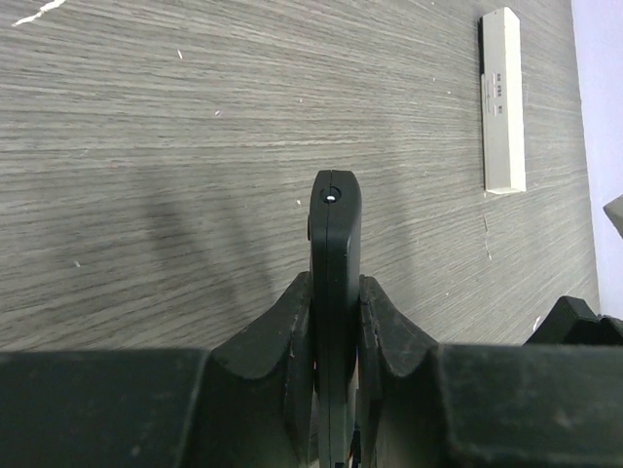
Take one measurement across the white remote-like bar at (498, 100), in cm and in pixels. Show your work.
Physical span ≈ 3.4 cm
Edges: (481, 101), (522, 100)
Span in pixels = √((522 - 481)² + (101 - 100)²) = 41 px
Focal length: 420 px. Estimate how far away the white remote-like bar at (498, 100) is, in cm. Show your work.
Distance = focal length × physical span / span in pixels = 420 × 3.4 / 41 = 34.8 cm
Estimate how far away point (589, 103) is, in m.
0.624
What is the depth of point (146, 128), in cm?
14.9
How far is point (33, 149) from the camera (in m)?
0.124
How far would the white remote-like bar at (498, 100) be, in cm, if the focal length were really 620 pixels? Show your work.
Distance = focal length × physical span / span in pixels = 620 × 3.4 / 41 = 51.4 cm
